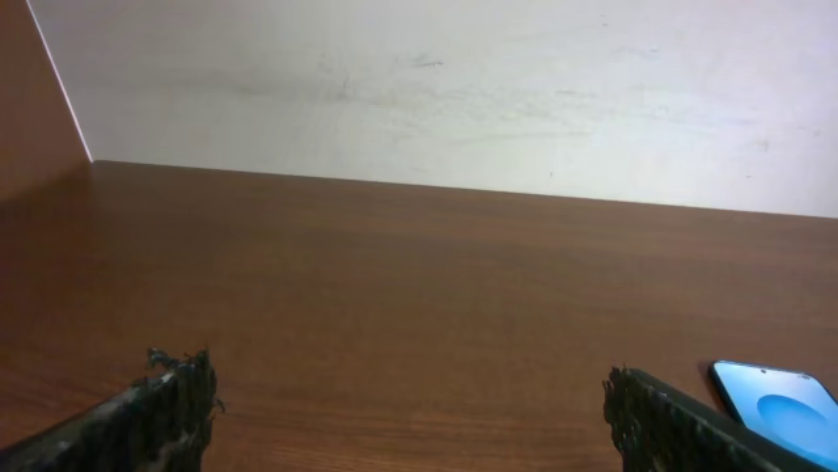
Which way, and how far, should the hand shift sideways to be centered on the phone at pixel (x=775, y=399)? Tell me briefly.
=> 0.261 meters to the right.
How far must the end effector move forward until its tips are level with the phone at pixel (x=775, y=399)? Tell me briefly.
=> 0.154 meters along the approach axis.
